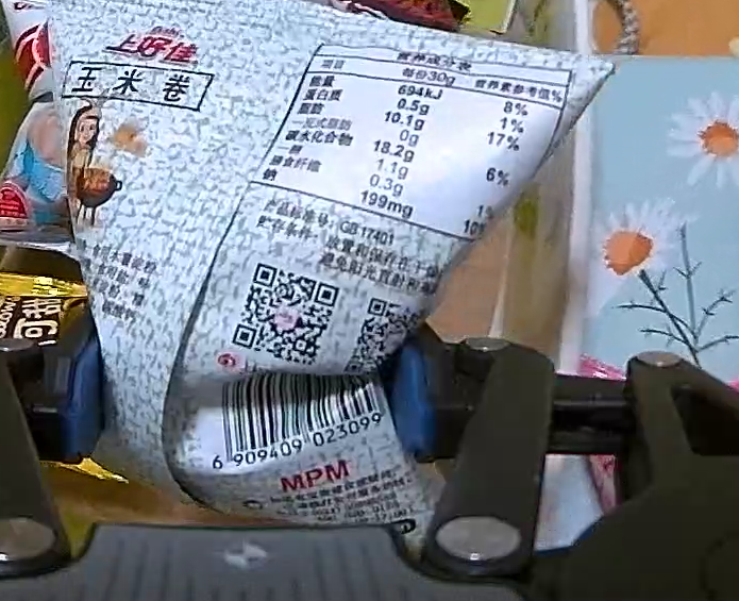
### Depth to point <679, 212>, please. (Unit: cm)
Roughly 32.3 cm.

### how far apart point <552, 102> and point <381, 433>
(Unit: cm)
approx 5.2 cm

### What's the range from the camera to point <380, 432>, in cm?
It's about 11.6 cm away.

